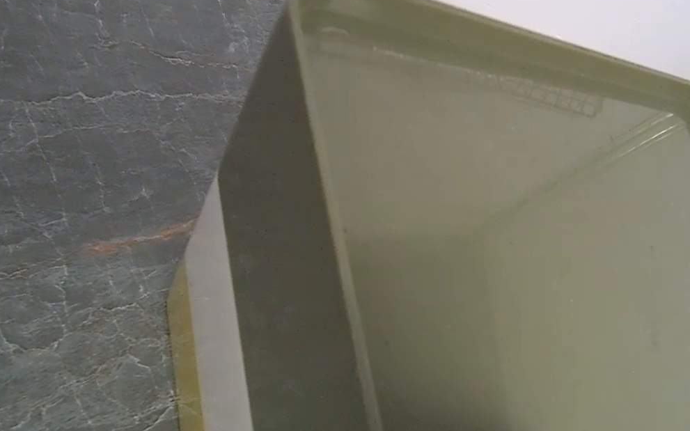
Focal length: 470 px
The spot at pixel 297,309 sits 9.6 centimeters from the camera.
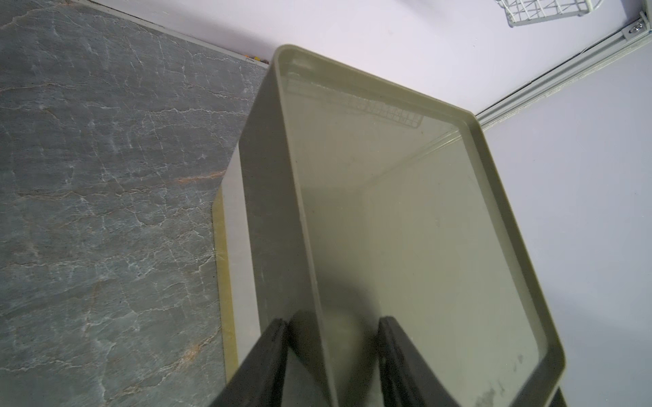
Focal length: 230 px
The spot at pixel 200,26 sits 32.3 centimeters from the camera.
